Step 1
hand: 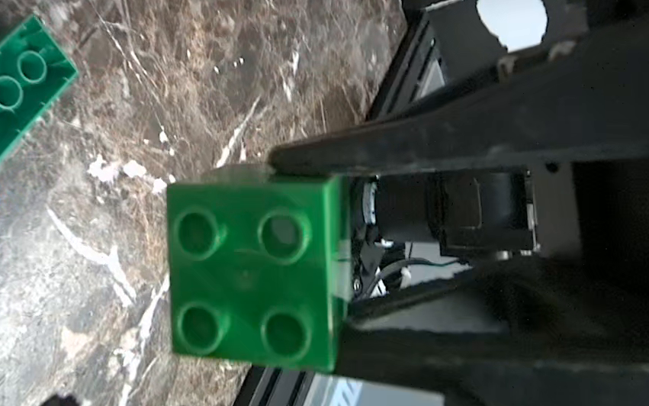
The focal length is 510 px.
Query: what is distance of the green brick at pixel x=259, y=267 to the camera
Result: Around 0.094 meters
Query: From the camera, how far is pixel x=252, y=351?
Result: Around 0.096 meters
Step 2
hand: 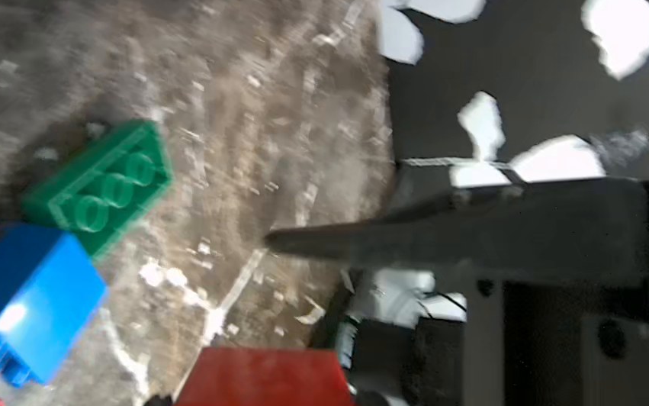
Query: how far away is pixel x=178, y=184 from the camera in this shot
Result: Around 0.284 meters
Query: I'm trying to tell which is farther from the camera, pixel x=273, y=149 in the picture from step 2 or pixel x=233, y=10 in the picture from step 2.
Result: Pixel x=273, y=149 in the picture from step 2
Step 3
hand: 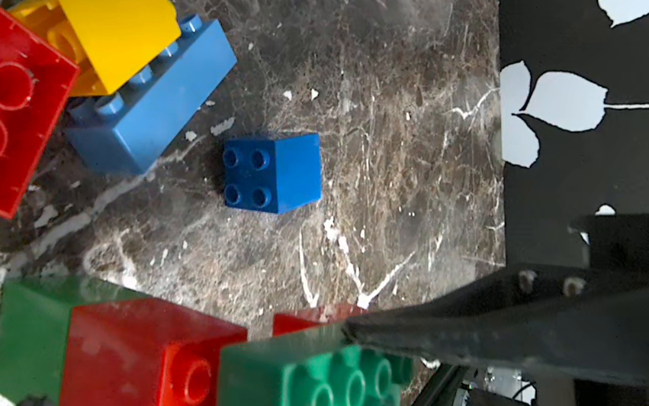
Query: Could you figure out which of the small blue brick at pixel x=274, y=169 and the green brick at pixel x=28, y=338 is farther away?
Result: The small blue brick
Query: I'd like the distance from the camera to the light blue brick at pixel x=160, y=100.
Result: Around 0.169 meters
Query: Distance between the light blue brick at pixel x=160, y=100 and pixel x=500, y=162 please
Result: Around 0.619 meters
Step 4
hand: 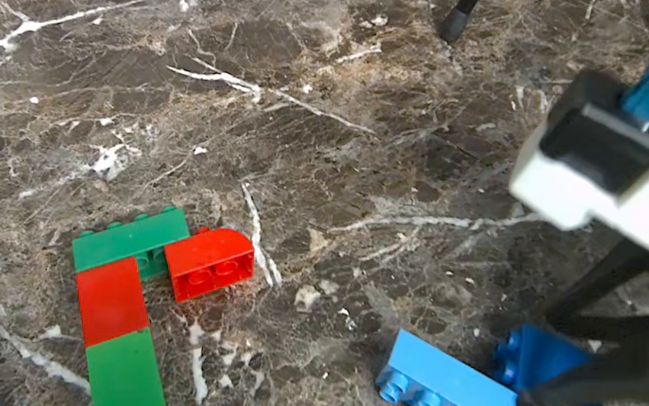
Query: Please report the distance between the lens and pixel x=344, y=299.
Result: Around 0.317 meters
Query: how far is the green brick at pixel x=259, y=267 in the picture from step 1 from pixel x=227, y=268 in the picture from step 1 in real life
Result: Around 0.006 meters
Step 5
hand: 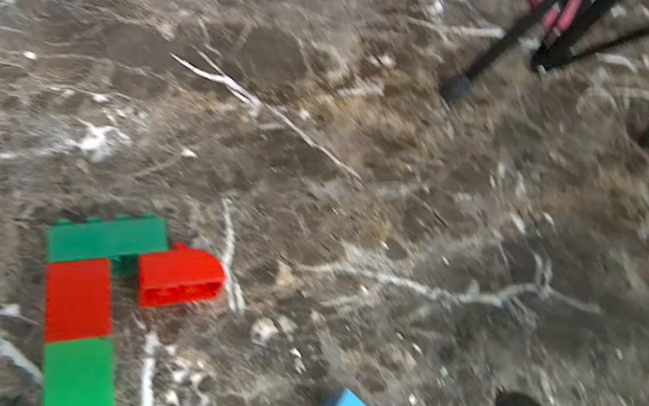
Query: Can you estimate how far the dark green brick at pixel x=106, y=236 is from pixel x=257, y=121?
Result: Around 0.151 meters
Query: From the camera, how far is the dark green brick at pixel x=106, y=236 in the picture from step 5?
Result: Around 0.276 meters
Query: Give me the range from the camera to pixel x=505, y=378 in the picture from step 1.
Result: Around 0.101 meters
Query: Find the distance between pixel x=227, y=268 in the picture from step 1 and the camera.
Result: Around 0.094 meters
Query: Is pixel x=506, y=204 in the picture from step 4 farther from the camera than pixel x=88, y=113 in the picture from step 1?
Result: Yes
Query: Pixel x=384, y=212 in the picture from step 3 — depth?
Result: Around 0.412 meters
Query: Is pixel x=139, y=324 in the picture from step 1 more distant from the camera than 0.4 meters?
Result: No
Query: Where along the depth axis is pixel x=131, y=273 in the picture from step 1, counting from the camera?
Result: Around 0.276 meters
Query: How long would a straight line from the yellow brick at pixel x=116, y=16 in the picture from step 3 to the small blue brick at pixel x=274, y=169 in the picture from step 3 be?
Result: Around 0.100 meters
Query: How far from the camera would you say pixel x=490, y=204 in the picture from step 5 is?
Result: Around 0.430 meters
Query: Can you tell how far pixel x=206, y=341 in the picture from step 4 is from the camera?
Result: Around 0.291 meters
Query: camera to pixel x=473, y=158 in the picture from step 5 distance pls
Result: Around 0.447 meters
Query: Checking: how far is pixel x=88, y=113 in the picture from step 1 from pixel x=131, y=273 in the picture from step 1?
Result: Around 0.085 meters
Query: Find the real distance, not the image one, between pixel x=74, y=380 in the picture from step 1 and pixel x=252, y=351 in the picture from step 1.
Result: Around 0.195 meters
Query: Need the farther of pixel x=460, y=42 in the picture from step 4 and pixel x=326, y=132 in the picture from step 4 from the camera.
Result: Pixel x=460, y=42 in the picture from step 4
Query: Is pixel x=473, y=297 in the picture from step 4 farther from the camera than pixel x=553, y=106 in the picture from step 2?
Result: No
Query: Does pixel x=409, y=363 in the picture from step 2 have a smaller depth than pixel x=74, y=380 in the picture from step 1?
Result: No
